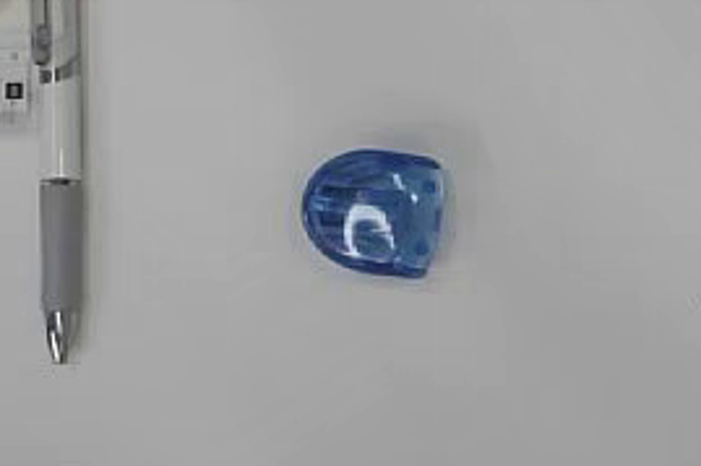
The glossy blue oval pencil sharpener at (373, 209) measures 41 mm across.
